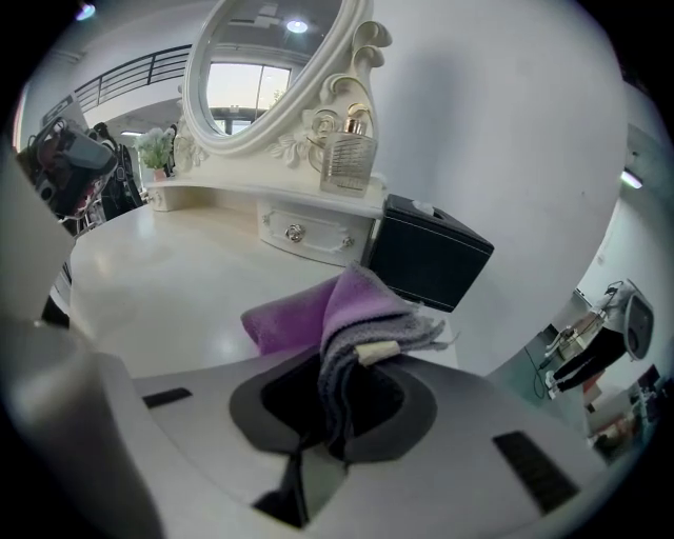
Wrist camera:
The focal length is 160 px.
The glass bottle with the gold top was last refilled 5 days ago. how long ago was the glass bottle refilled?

5 days ago

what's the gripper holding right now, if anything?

It's holding a folded purple and grey cloth.

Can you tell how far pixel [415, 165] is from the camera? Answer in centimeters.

35.5 cm

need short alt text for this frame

Gripper with cloth at white vanity

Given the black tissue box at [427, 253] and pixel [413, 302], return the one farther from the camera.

pixel [413, 302]

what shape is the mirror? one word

Oval

